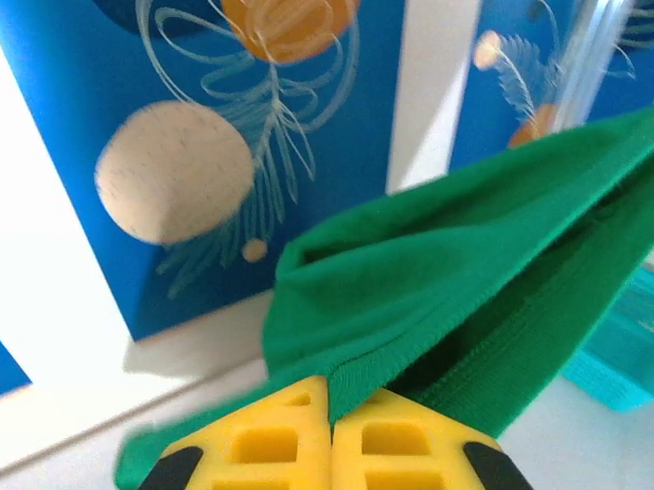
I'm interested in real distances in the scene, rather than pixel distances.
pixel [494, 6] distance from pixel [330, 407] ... 25.4 in
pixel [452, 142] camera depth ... 26.6 in
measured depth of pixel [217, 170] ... 19.3 in
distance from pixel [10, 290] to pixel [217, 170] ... 10.1 in
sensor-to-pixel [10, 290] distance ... 17.4 in
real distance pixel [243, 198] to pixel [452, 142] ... 14.1 in
